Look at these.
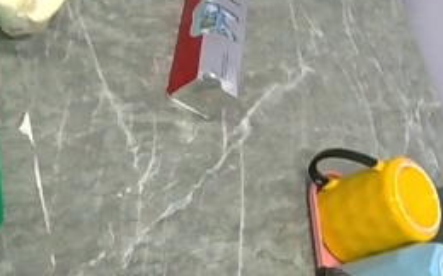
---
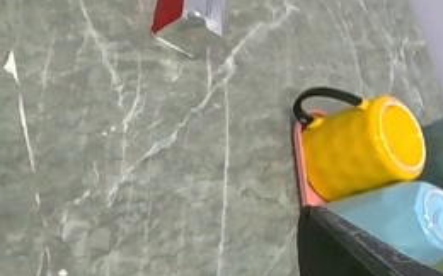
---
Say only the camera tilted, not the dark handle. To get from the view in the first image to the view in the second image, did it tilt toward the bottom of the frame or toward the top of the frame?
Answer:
toward the bottom of the frame
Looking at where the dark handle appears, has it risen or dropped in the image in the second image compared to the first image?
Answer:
risen
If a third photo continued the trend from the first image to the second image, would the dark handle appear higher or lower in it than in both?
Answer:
higher
